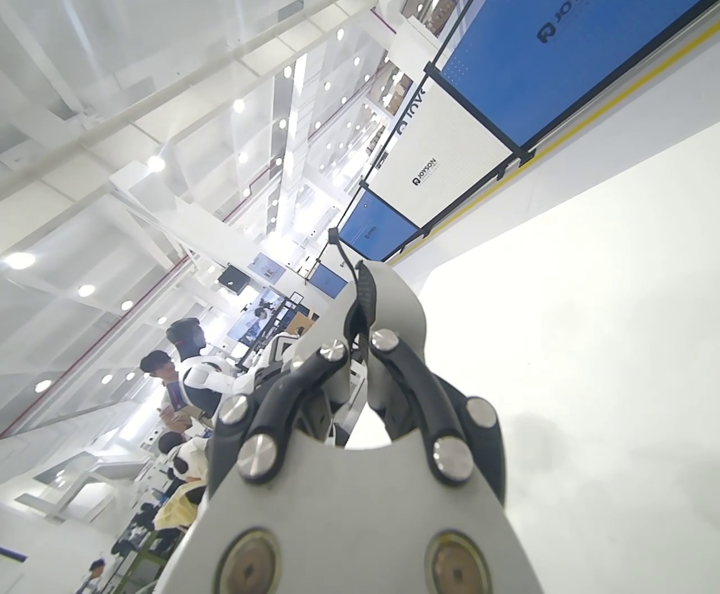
**Tell me the distance from the viewpoint to the point at (x=503, y=197). (in m) Roughly is fine. Tell me briefly.**
2.1m.

**So how much further back is the point at (x=282, y=138) than the point at (x=635, y=315), then? (in m) Roughly is fine. Tell me briefly.**
Approximately 7.2m.

**Tell me how far into the scene the point at (x=149, y=116) sits, measured from the camera. (in m) Roughly is fine. Tell me briefly.**
Around 4.9m.

**Guess how far the point at (x=198, y=80) is from the lens. (in m) Roughly is fine. Tell me briefly.**
It's 5.3m away.

